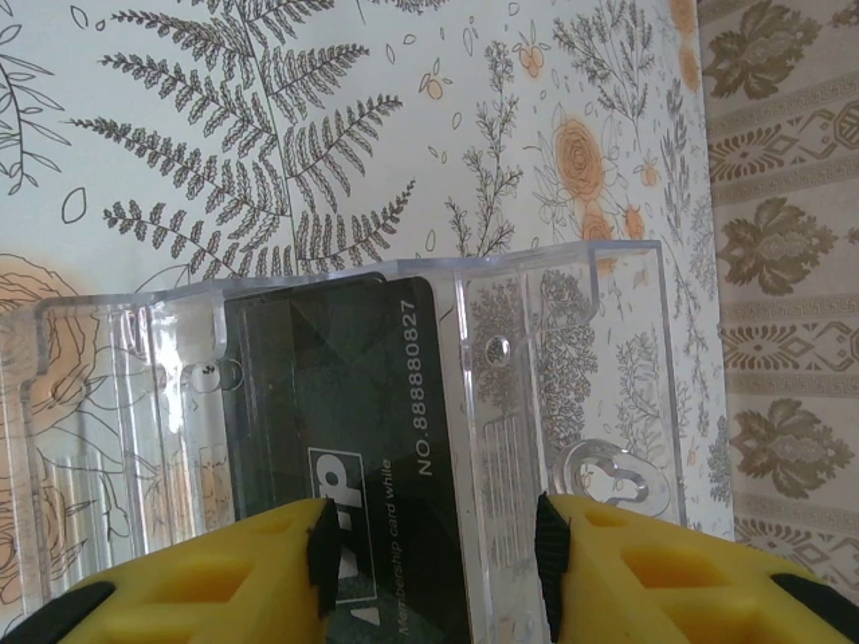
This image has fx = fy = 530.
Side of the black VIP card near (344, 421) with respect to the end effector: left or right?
left

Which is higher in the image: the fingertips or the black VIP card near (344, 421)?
the black VIP card near (344, 421)

